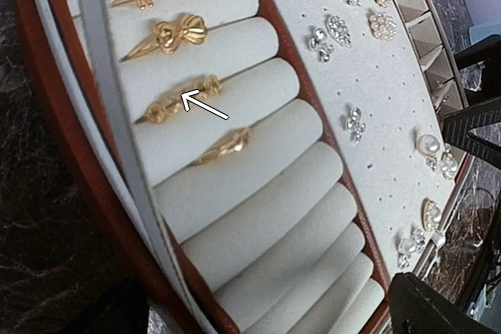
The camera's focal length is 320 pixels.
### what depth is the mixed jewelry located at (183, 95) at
approx. 7.2 centimeters

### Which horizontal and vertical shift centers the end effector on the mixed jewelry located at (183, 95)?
2.1 centimeters to the left / 6.5 centimeters up

